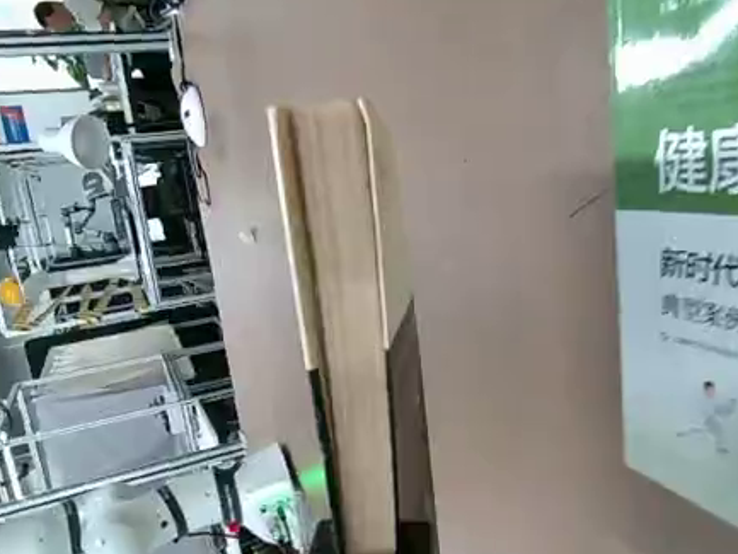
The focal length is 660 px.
Range to the point at (576, 16) (millimetres)? Reply in plain English.
Depth: 360 mm.
What is the depth value of the point at (452, 227) (millimetres)? Reply in plain English.
It's about 533 mm away.
The point at (651, 232) or the point at (476, 534), which one's closer? Reply in plain English.
Pretty sure it's the point at (651, 232).
Figure out whether the point at (733, 317) or the point at (507, 249) is nearer the camera. Reply in plain English.
Closer: the point at (733, 317)
distance from camera to the point at (501, 23) (millimetres)? Reply in plain English.
About 427 mm from the camera.
